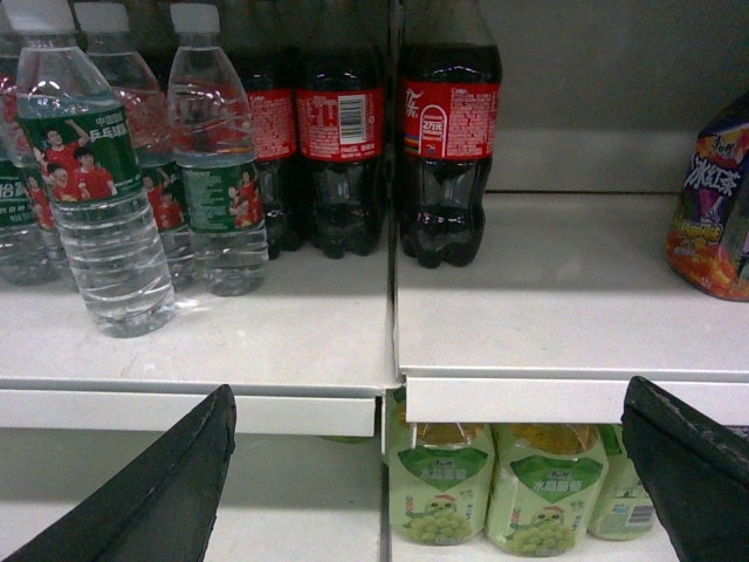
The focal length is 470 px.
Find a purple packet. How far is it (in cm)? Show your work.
Location: (714, 199)
Edges: (707, 125), (707, 293)
Span in the image = 293 - 125 = 168 px
Real span ≈ 14.0 cm
Distance from the camera = focal length * real span / span in the image = 470 * 14.0 / 168 = 39.2 cm
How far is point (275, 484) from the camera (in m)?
0.547
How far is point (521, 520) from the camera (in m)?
0.408
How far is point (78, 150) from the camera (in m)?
0.282
